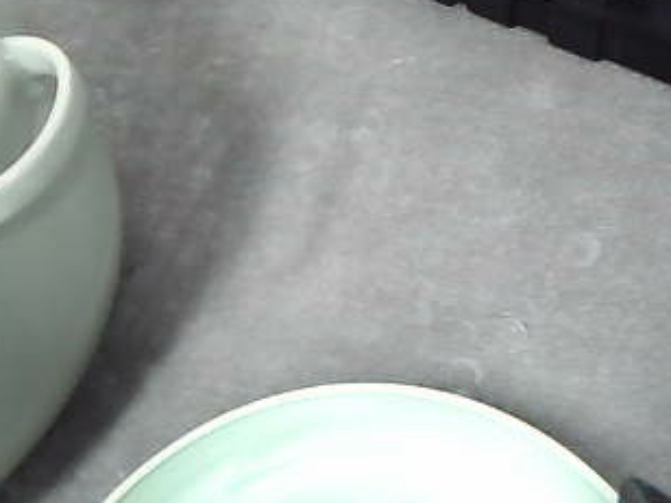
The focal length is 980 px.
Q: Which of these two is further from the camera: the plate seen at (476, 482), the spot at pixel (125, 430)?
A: The spot at pixel (125, 430), it's more distant.
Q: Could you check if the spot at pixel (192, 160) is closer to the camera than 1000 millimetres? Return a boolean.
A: True
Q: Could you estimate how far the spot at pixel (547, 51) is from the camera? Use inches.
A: It's roughly 16.3 inches from the lens.
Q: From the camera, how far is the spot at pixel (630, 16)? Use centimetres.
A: Roughly 38.2 centimetres.
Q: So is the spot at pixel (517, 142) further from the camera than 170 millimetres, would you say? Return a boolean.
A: True
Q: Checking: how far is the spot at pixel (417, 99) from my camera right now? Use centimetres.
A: Estimated at 41.7 centimetres.
